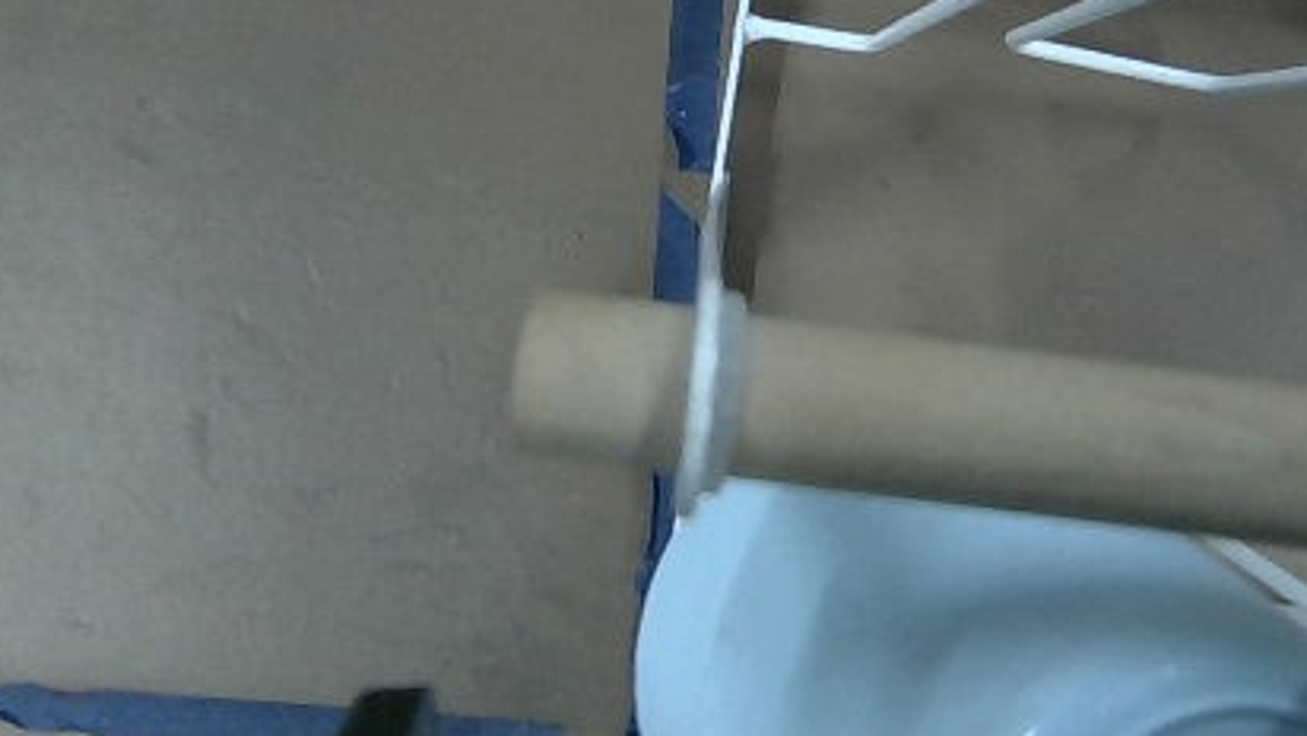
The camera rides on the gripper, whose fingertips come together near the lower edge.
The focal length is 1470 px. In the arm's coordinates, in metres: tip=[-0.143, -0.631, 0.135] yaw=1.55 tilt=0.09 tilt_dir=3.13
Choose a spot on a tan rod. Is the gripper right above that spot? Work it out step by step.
Tan rod: at (1178, 439)
Going straight down, the gripper lands at: (882, 726)
Gap right in the picture ≈ 0.021 m
Gap up in the picture ≈ 0.038 m
Picture right, in the arm's axes = (cos(yaw), sin(yaw)) = (cos(1.55), sin(1.55)) = (0.021, 1.000)
Picture up, in the arm's axes = (-sin(yaw), cos(yaw)) = (-1.000, 0.021)
Move = gap right * picture right + gap up * picture up = 0.021 * (0.021, 1.000) + 0.038 * (-1.000, 0.021) = (-0.038, 0.022) m
Goal = tip + move = (-0.143, -0.631) + (-0.038, 0.022) = (-0.181, -0.609) m
Distance to move = sqrt((-0.038)^2 + 0.022^2) = 0.044 m
Lined up (within 0.02 m)? 0.044 >= 0.02, so no
